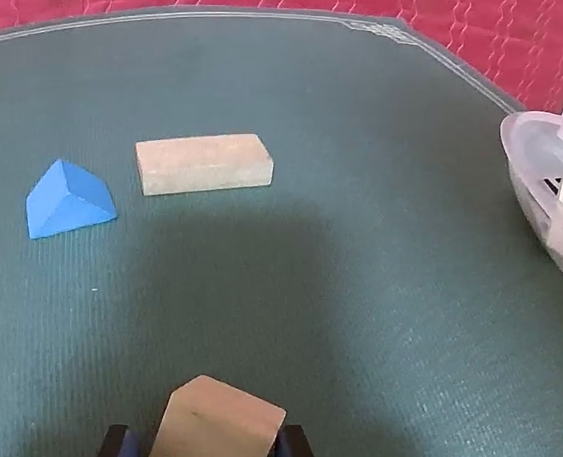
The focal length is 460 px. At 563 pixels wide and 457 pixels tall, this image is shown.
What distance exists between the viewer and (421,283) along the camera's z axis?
0.19m

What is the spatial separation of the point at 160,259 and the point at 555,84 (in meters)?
0.90

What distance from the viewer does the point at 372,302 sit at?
0.18 metres

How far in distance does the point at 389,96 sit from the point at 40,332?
29.9 cm

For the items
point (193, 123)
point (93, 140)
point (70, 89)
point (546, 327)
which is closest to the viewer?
point (546, 327)

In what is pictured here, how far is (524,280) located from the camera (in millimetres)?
210

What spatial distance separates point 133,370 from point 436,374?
0.355ft

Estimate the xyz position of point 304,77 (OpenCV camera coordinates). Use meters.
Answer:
(0.020, -0.118, 0.342)

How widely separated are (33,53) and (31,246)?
0.25 metres

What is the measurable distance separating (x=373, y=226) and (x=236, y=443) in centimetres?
13.5

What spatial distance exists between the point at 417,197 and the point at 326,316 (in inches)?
4.17

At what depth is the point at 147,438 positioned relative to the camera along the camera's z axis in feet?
0.39

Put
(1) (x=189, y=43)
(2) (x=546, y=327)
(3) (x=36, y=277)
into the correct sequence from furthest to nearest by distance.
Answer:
(1) (x=189, y=43) → (2) (x=546, y=327) → (3) (x=36, y=277)

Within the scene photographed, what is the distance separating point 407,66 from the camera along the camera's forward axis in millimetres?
416

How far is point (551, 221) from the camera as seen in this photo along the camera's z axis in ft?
0.65

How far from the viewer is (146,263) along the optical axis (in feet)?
0.57

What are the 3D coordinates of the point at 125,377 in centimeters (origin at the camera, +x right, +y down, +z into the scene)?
(-4.9, 4.7, 13.4)

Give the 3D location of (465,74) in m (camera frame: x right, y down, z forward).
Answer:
(0.198, -0.170, 0.444)

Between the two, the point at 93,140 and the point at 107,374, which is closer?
the point at 107,374

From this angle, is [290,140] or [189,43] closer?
[290,140]

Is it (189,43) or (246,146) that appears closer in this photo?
(246,146)

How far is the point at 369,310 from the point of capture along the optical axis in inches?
6.87

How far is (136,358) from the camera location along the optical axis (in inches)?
5.52
